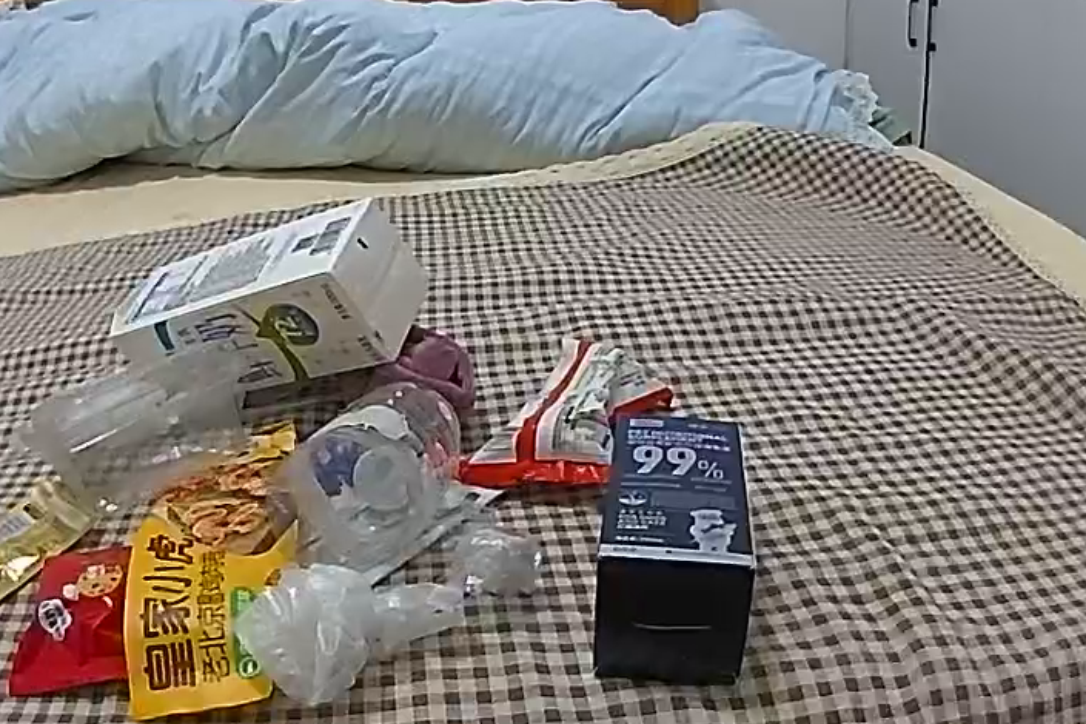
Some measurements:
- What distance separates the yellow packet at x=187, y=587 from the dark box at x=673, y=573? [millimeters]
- Straight line: 198 mm.
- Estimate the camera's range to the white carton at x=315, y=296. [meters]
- 0.508 m.
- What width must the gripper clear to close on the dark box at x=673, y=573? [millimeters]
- Something like 58 mm.
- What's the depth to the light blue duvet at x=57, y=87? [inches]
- Close to 48.4 in.
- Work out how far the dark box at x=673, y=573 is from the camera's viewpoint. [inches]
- The camera is 13.8 in from the dark box at x=673, y=573.
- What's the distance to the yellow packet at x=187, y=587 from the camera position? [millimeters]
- It's 382 mm away.
